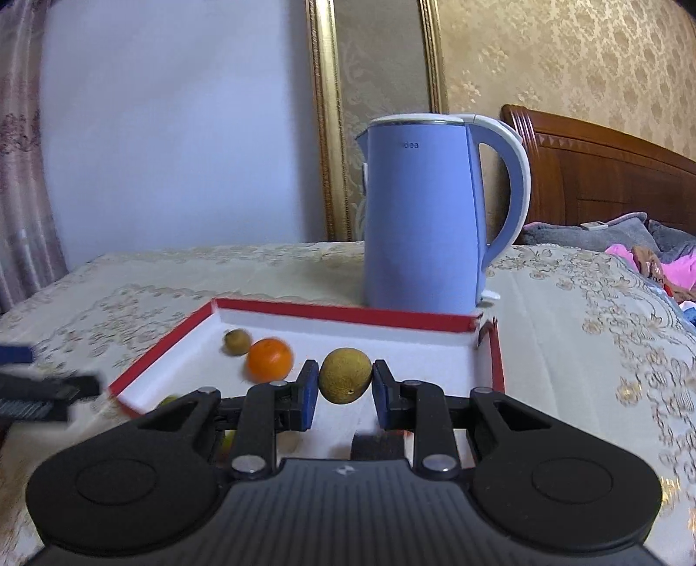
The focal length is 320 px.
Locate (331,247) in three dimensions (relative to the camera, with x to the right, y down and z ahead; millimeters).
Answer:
(-27, -86, 642)

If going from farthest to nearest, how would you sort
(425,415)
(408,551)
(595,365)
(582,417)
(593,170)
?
(593,170) → (595,365) → (582,417) → (425,415) → (408,551)

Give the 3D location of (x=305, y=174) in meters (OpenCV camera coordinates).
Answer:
(-0.133, -0.387, 1.036)

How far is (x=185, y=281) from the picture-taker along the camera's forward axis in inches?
21.54

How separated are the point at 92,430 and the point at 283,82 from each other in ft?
3.509

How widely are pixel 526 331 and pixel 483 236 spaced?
4.70 inches

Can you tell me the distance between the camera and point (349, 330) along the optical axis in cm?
34.0

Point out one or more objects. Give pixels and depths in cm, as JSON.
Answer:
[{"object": "yellow-green fruit", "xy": [346, 381], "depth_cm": 12.7}, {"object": "red tray", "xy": [348, 315], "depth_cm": 33.7}]

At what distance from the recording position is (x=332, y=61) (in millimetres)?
797

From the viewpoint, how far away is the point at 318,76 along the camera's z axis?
2.671 feet

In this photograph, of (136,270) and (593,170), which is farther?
(593,170)

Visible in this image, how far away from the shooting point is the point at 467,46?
0.826 meters

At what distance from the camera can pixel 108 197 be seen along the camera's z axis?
1.010m

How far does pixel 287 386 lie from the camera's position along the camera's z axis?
100 mm

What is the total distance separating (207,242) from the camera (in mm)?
1114

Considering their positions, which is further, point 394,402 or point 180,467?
point 394,402

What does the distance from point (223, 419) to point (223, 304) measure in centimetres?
31.8

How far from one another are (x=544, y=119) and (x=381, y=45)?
628 mm
